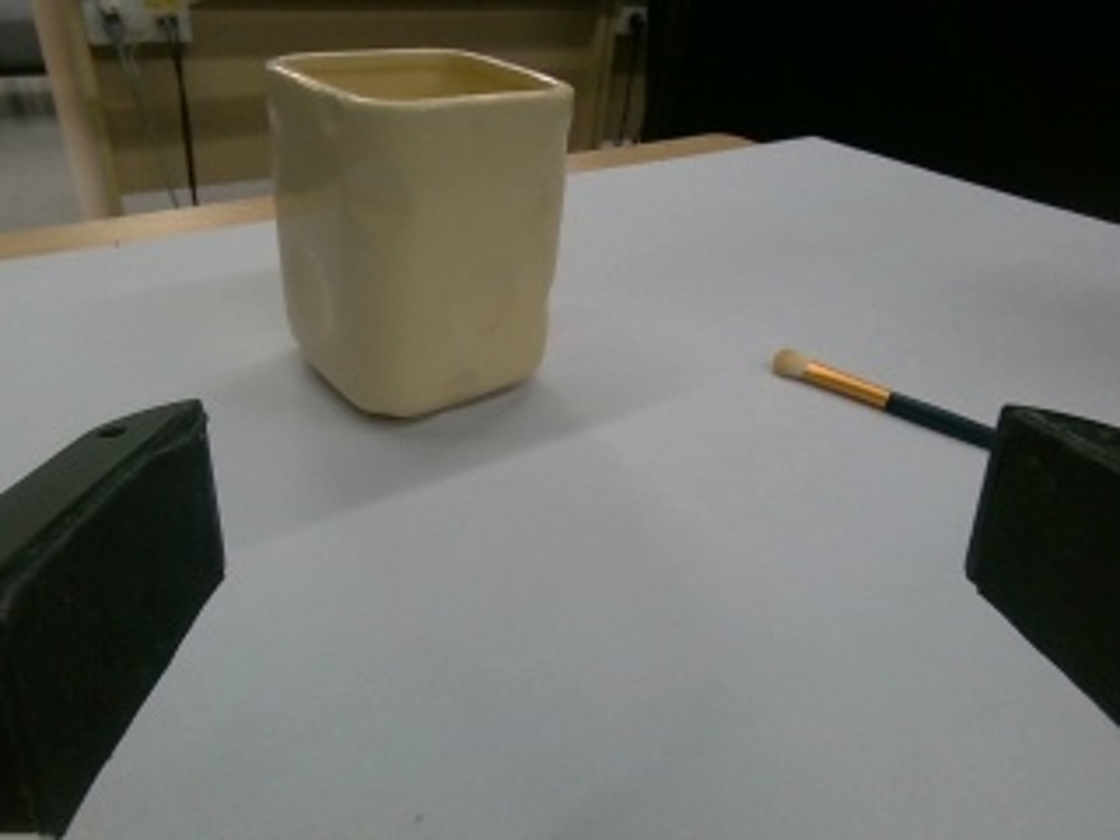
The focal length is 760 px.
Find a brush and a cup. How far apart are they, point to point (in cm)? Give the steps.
Brush: pixel (796, 365), depth ≈ 32.0 cm
Cup: pixel (418, 131), depth ≈ 21.3 cm
Offset across the image ≈ 15.7 cm
Depth offset = 32.0 - 21.3 = 10.7 cm
Distance = √(offset across the image² + depth offset²) = √(15.7² + 10.7²) = 19.0 cm
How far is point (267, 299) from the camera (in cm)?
35.3
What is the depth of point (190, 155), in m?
1.489
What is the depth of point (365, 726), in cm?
17.5
